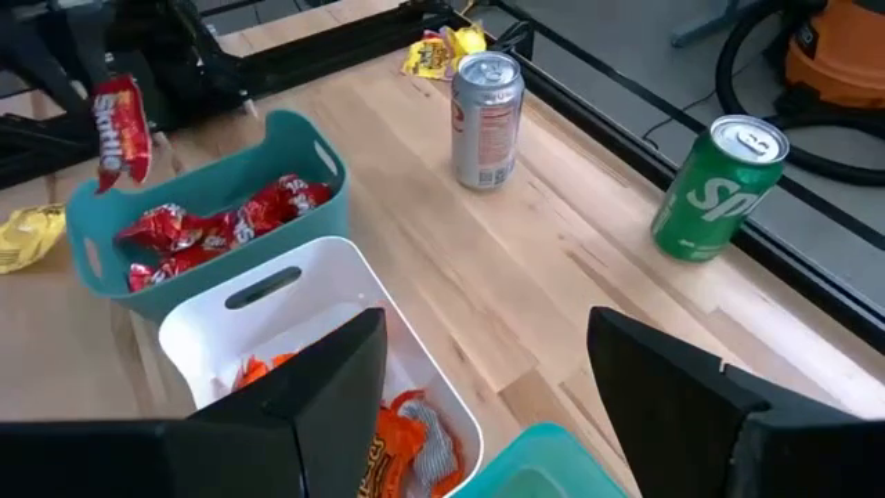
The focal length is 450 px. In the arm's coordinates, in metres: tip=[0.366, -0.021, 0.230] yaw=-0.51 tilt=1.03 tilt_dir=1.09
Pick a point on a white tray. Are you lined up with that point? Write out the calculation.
White tray: at (213, 334)
Going straight down, the gripper lands: below the image
Gap right in the image ~ -0.189 m
Gap up in the image ~ 0.099 m
Image right, in the arm's axes = (cos(yaw), sin(yaw)) = (cos(-0.51), sin(-0.51)) = (0.873, -0.488)
Image up, in the arm's axes = (-sin(yaw), cos(yaw)) = (0.488, 0.873)
Move = gap right * image right + gap up * image up = -0.189 * (0.873, -0.488) + 0.099 * (0.488, 0.873) = (-0.117, 0.179) m
Target = tip + move = (0.366, -0.021) + (-0.117, 0.179) = (0.249, 0.158) m
Length of the move = sqrt((-0.117)**2 + 0.179**2) = 0.214 m
Lined up (within 0.02 m)? 0.214 >= 0.02, so no
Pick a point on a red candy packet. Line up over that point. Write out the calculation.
Red candy packet: at (118, 109)
Going straight down, the gripper lands: below the image
Gap right in the image ~ -0.239 m
Gap up in the image ~ 0.206 m
Image right, in the arm's axes = (cos(yaw), sin(yaw)) = (cos(-0.51), sin(-0.51)) = (0.873, -0.488)
Image up, in the arm's axes = (-sin(yaw), cos(yaw)) = (0.488, 0.873)
Move = gap right * image right + gap up * image up = -0.239 * (0.873, -0.488) + 0.206 * (0.488, 0.873) = (-0.108, 0.296) m
Target = tip + move = (0.366, -0.021) + (-0.108, 0.296) = (0.258, 0.275) m
Length of the move = sqrt((-0.108)**2 + 0.296**2) = 0.315 m
Lined up before moving (within 0.02 m)? 0.315 >= 0.02, so no
